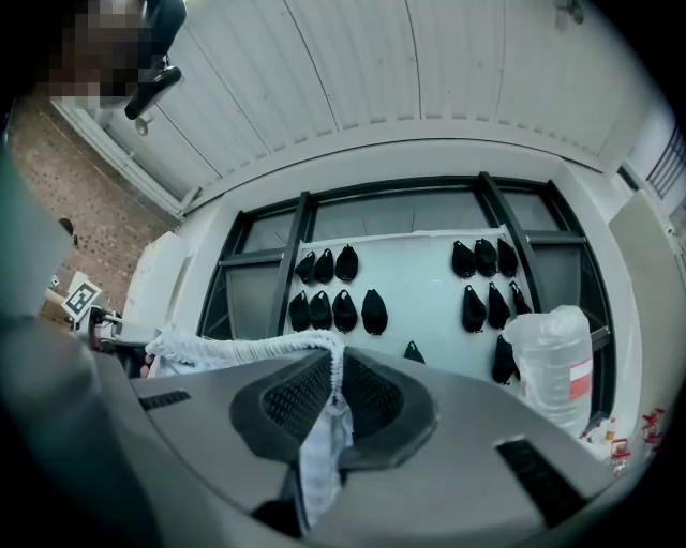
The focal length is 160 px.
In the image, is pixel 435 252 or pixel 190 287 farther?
pixel 190 287

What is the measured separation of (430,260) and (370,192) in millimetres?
855

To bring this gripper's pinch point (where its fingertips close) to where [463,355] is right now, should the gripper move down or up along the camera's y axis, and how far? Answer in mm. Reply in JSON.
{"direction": "down", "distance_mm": 438}

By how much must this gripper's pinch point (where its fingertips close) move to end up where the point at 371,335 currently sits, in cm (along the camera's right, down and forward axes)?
(19.5, 35.1, 81.7)

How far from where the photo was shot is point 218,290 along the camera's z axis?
55.94 inches

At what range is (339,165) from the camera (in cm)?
125.7

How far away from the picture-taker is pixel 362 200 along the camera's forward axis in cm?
150.1

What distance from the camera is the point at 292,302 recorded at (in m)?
1.09

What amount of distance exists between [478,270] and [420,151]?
0.99 meters

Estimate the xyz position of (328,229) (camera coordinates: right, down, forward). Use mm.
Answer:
(-106, -358, 1475)

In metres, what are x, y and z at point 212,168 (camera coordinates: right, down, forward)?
(-1.555, -1.222, 1.496)

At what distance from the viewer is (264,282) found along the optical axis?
1406 mm

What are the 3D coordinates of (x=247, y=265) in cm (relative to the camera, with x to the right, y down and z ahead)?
(-90.8, -2.2, 146.5)

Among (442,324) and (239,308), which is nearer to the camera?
(442,324)

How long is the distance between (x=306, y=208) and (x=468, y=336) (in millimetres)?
1598

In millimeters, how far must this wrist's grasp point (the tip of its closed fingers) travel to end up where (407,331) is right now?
918

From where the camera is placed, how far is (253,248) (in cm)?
171.3

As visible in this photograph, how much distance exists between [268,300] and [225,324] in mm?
658

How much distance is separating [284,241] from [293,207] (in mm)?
411

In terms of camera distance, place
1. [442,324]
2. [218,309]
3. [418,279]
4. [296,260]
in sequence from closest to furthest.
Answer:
[442,324] → [418,279] → [296,260] → [218,309]

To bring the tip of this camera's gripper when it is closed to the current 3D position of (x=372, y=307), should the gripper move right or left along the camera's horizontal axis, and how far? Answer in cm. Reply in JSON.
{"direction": "right", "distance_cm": 19.1}

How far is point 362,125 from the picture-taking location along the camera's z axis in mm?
1149

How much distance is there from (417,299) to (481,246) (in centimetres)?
56.5

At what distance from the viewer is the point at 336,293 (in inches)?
43.26

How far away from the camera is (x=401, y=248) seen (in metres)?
1.10

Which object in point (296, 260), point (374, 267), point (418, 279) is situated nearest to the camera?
point (418, 279)

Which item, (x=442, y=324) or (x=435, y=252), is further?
(x=435, y=252)
